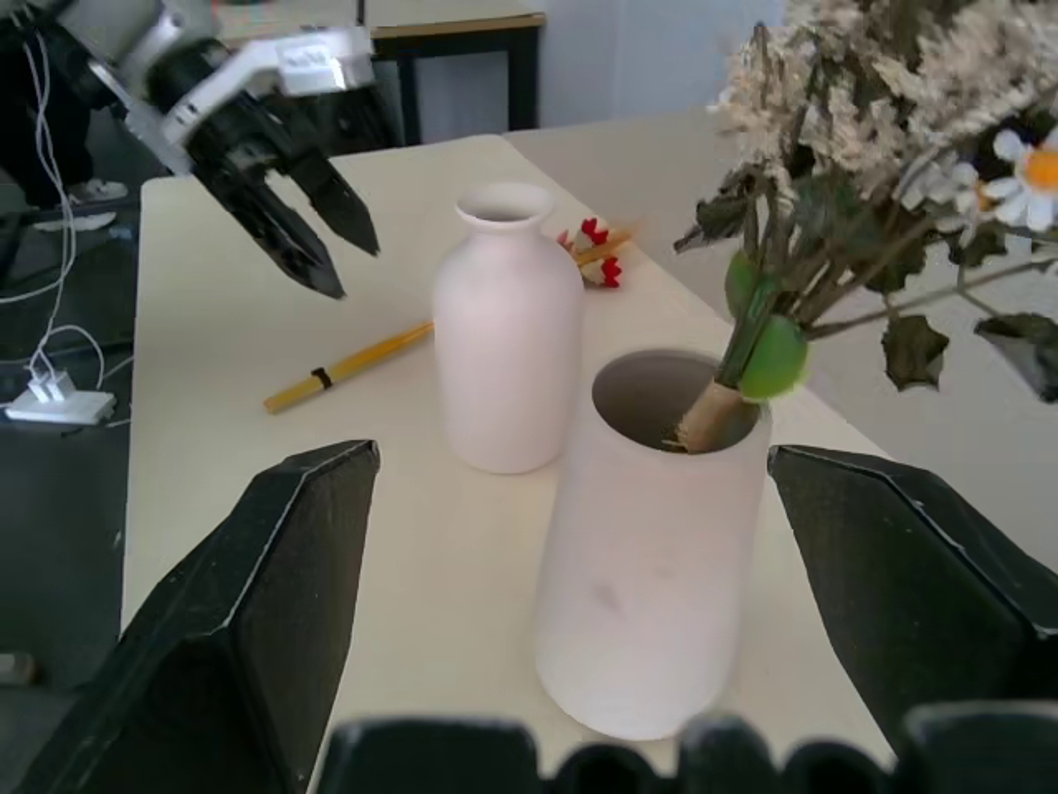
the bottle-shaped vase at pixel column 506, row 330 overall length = 0.151 metres
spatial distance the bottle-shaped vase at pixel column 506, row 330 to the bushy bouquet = 0.191 metres
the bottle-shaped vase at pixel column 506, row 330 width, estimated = 0.073 metres
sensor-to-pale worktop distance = 0.466 metres
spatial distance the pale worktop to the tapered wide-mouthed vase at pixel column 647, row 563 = 0.383 metres
